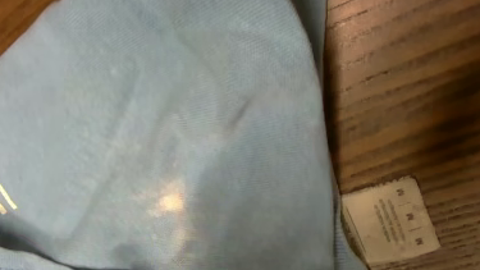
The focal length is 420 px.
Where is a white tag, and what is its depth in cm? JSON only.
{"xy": [391, 228], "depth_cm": 13.6}
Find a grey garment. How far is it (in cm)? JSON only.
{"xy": [123, 154], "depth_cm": 15.7}
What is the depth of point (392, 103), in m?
0.124
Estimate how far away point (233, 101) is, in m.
0.140
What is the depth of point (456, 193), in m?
0.126
